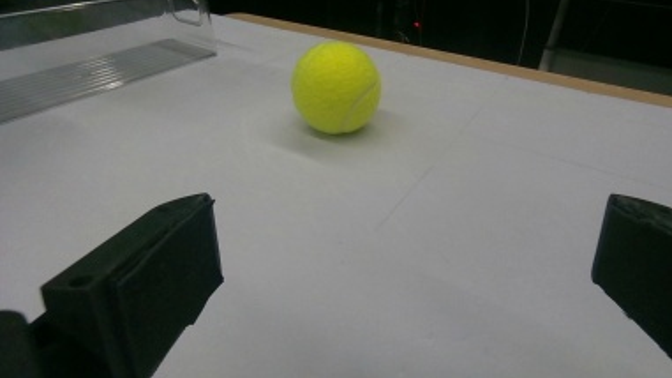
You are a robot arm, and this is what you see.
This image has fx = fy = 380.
| object width the tennis ball near 336,85 | 6.2 centimetres |
| lens-to-tennis ball near 336,85 distance | 25.5 centimetres |
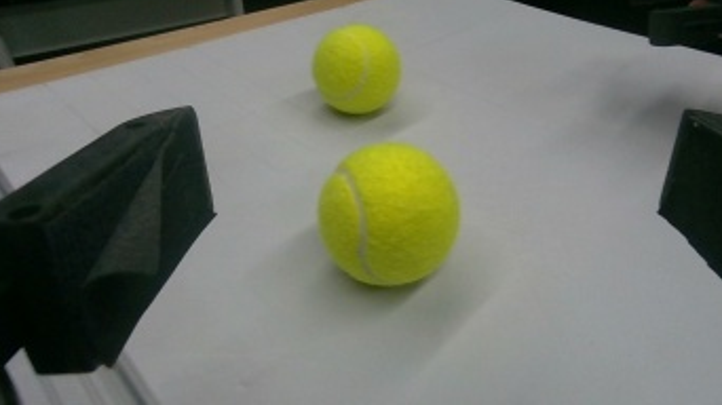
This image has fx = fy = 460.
| lens-to-tennis ball near 387,207 distance | 18.9 centimetres |
